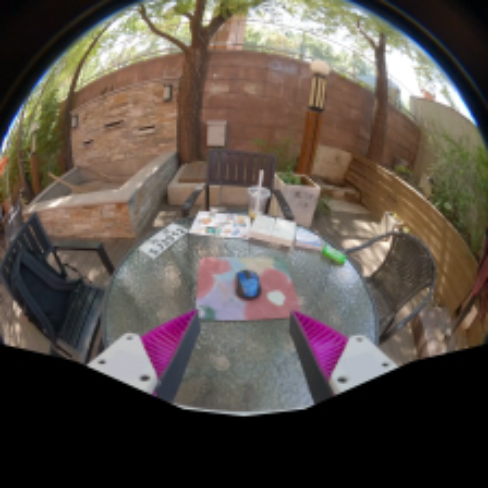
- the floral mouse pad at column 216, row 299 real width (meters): 0.254
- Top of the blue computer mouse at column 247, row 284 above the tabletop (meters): 0.035
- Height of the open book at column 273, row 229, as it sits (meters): 0.029
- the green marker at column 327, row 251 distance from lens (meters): 0.608
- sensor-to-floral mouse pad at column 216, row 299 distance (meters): 0.449
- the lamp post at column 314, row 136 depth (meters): 1.906
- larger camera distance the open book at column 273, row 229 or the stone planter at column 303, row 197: stone planter
